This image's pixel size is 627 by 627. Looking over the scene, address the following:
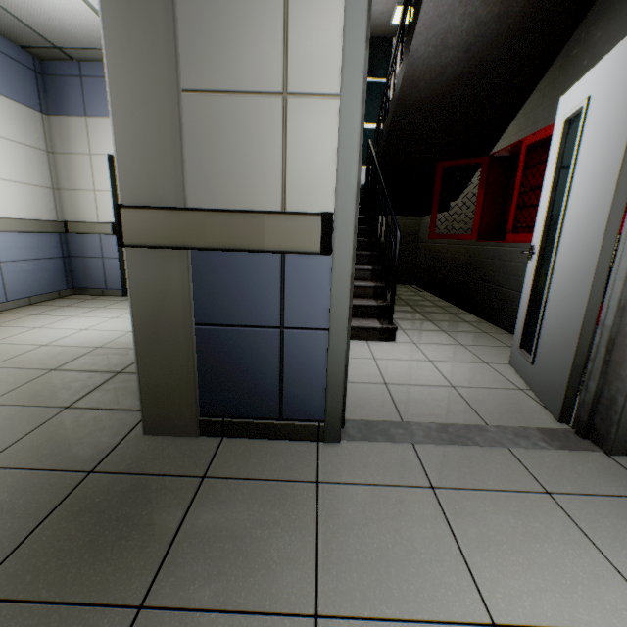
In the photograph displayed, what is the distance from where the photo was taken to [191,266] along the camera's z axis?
1.46 meters

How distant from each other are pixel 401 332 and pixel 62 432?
311cm

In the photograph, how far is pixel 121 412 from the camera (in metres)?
1.84

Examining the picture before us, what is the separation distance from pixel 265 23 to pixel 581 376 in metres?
2.34

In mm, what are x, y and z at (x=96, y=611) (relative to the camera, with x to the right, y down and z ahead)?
(-608, 836, 879)

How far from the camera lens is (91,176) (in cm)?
468

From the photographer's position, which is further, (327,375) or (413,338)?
(413,338)

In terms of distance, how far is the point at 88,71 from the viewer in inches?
172

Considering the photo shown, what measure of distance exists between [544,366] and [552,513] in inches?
44.7

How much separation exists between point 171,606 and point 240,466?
0.57 meters

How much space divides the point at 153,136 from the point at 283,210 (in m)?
0.61

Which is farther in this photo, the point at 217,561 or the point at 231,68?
the point at 231,68

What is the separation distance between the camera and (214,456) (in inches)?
59.5

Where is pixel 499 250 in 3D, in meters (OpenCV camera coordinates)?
(2.42, -0.82, 4.08)

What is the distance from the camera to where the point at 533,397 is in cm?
221

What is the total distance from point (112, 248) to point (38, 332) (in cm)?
215

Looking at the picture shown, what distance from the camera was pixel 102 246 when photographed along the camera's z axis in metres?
4.92

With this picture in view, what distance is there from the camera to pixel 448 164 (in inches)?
162

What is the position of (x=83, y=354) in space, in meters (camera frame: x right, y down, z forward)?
(-1.97, 0.35, 2.69)

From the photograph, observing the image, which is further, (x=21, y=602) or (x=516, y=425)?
(x=516, y=425)

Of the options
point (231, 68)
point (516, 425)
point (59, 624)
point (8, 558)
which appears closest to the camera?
point (59, 624)

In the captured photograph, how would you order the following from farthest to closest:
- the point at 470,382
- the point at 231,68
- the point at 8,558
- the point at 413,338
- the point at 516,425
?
1. the point at 413,338
2. the point at 470,382
3. the point at 516,425
4. the point at 231,68
5. the point at 8,558

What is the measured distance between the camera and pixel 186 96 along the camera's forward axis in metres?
1.30
